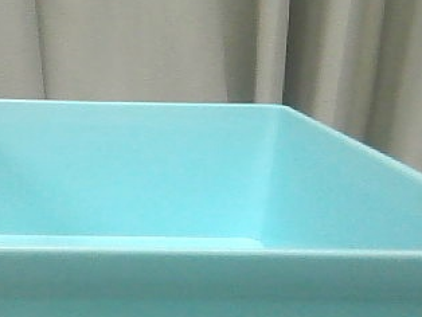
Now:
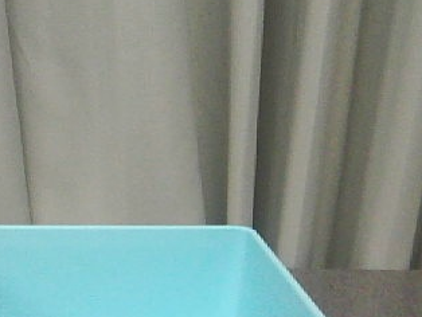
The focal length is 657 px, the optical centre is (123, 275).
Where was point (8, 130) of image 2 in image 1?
[26, 31]
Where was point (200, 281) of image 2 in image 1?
[227, 166]
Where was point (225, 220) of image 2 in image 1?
hidden
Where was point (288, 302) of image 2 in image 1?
[326, 152]
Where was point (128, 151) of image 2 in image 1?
[150, 57]
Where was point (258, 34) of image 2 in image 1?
out of view
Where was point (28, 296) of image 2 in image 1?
[45, 179]
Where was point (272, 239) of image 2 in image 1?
hidden
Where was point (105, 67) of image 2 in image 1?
out of view
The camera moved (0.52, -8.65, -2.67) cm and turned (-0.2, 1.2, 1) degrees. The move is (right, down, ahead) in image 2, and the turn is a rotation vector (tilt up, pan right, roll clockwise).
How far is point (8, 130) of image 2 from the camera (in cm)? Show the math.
In image 1: (26, 31)
Lens distortion: small
Without the rotation = (26, 31) rotated by (0.2, -1.2, -1) degrees = (7, 29)
Disparity in y = 29 - 130 = -101 px
Pixels from centre = 29 - 275 = -246 px
Depth = (focal length * move down - pixels from centre * move ahead) / disparity = (657 * (-8.65) - (-246) * (-2.67)) / (-101) = (-5683.05 - 656.82) / (-101) = -6339.87 / (-101) = 62.8 cm
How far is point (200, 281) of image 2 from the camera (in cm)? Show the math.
In image 1: (227, 166)
Lens distortion: small
Without the rotation = (227, 166) rotated by (0.2, -1.2, -1) degrees = (211, 162)
Disparity in y = 162 - 281 = -119 px
Pixels from centre = 162 - 275 = -113 px
Depth = (focal length * move down - pixels from centre * move ahead) / disparity = (657 * (-8.65) - (-113) * (-2.67)) / (-119) = (-5683.05 - 301.71) / (-119) = -5984.76 / (-119) = 50.3 cm
